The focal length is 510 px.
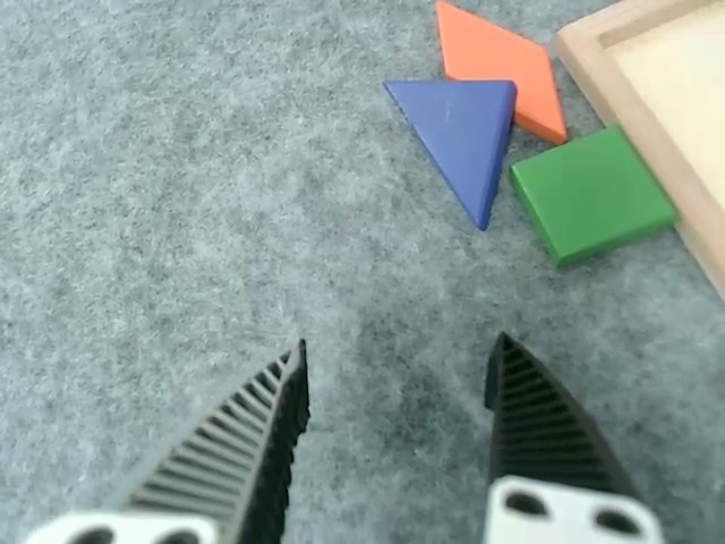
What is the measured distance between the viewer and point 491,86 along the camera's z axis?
16.9cm

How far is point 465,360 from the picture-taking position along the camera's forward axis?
0.156 metres

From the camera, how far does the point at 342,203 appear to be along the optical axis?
18.2cm

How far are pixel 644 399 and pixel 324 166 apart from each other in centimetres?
12.8

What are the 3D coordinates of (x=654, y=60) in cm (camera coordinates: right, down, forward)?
(10.0, -7.3, 17.4)

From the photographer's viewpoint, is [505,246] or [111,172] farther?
[111,172]

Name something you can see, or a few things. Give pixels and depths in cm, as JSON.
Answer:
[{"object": "wooden tray", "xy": [600, 68], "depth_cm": 17.1}, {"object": "purple triangle", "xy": [459, 129], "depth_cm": 17.0}, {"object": "green square", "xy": [591, 196], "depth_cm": 15.5}, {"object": "orange parallelogram", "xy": [499, 62], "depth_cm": 17.8}]

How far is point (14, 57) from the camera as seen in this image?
0.238 meters

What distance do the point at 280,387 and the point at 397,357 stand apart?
0.058 m

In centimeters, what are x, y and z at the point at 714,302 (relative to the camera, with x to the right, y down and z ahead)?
(10.2, 0.8, 14.8)

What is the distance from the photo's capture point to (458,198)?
6.88 inches

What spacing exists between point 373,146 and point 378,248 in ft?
0.133

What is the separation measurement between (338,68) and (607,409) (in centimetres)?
15.4

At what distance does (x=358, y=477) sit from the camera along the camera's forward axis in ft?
0.492

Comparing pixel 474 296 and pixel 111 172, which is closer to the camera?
pixel 474 296

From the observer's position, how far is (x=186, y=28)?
0.225 meters

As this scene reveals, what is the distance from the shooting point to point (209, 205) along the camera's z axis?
19.3cm

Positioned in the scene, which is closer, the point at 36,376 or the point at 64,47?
the point at 36,376
